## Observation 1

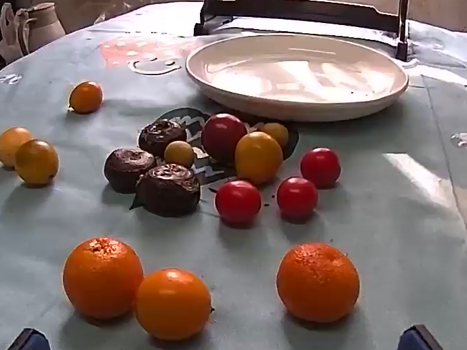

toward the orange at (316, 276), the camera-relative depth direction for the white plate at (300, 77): closer
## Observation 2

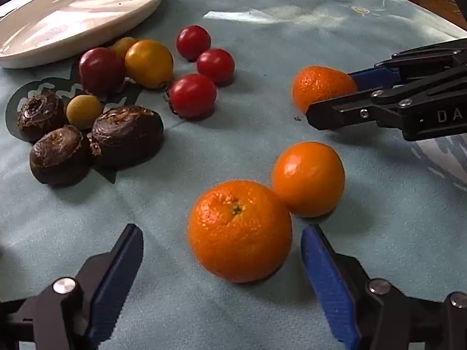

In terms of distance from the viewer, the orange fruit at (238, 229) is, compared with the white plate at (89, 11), closer.
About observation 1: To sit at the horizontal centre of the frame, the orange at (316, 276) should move left.
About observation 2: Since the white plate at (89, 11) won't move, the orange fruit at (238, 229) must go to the left in the image to meet it.
